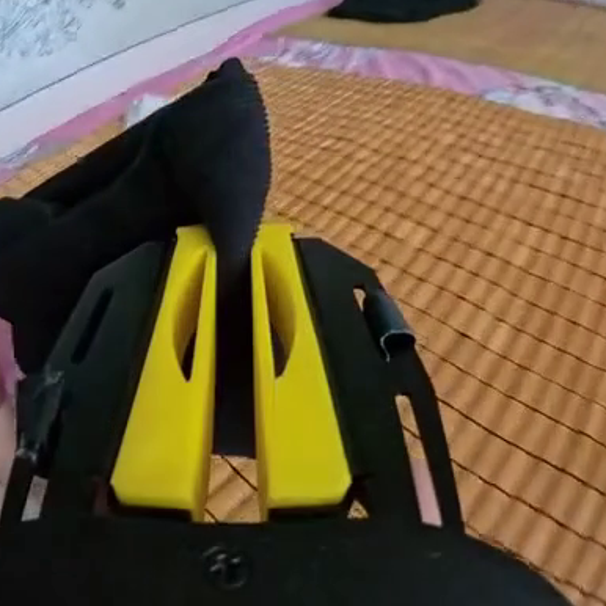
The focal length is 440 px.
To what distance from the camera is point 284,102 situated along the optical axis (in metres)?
0.88

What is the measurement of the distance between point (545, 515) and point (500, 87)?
816mm

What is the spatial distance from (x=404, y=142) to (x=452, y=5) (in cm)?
89.7

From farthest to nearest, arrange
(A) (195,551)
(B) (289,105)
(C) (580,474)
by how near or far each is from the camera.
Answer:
(B) (289,105)
(C) (580,474)
(A) (195,551)

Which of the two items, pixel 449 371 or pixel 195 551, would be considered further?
pixel 449 371

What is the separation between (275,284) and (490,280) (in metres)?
0.46

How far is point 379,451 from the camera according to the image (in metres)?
0.07

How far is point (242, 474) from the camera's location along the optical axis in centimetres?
37.8

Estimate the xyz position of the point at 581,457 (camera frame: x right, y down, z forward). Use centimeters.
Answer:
(25.3, 14.6, 35.4)

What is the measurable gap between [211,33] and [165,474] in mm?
1412

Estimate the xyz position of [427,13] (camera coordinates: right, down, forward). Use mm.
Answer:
(431, -879, 1169)

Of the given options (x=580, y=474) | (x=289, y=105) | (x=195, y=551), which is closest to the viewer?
(x=195, y=551)

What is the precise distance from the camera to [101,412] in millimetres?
68

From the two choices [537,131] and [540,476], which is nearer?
[540,476]

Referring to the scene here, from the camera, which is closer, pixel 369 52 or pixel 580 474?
pixel 580 474

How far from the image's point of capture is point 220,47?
118.7 centimetres

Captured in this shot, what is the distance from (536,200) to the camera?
58.0 centimetres

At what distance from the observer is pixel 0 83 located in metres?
0.83

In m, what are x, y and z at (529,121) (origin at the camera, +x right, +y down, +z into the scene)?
(0.431, -0.310, 0.717)

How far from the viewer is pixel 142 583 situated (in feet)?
0.15

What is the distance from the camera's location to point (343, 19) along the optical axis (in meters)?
1.25

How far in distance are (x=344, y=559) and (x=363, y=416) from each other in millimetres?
26

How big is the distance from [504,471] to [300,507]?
36.6 cm
